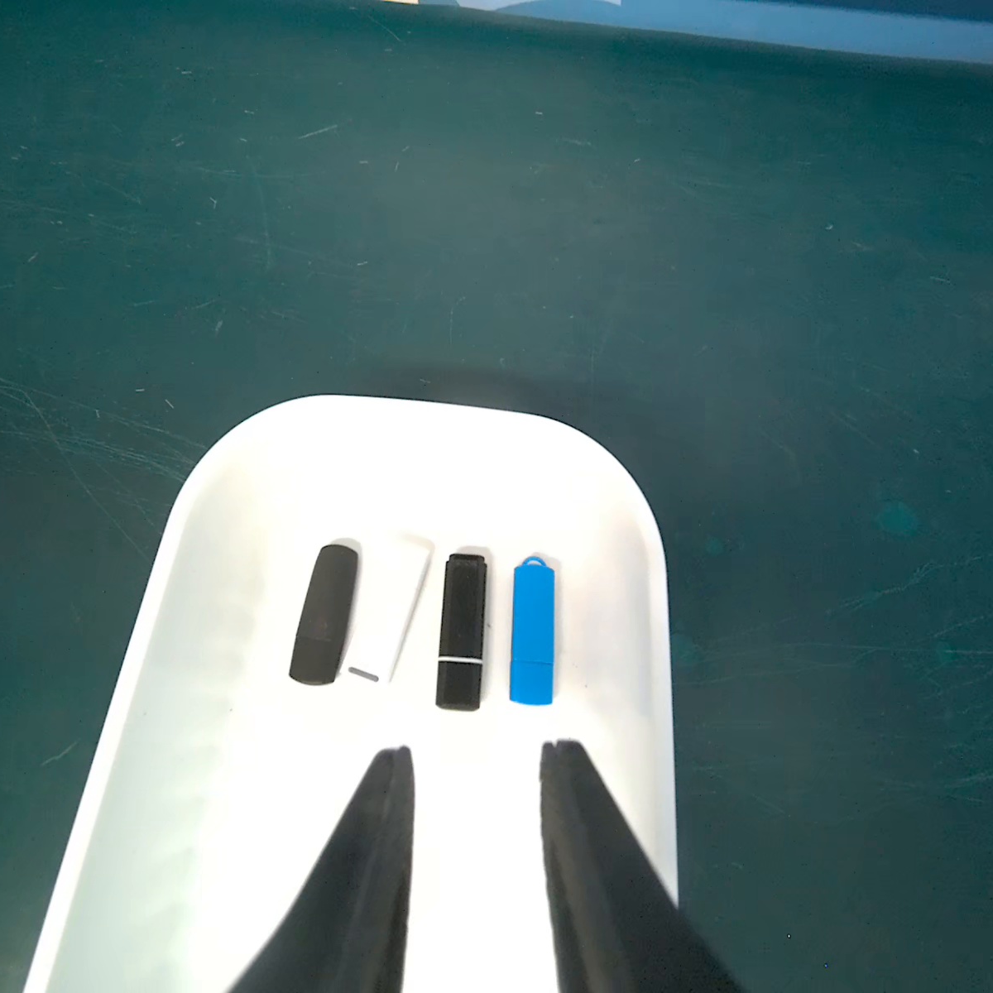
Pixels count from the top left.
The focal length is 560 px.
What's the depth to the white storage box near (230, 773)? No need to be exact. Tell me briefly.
Depth: 22 cm.
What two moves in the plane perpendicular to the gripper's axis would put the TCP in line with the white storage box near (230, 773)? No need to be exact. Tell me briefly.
Go 9 cm left and 10 cm down.
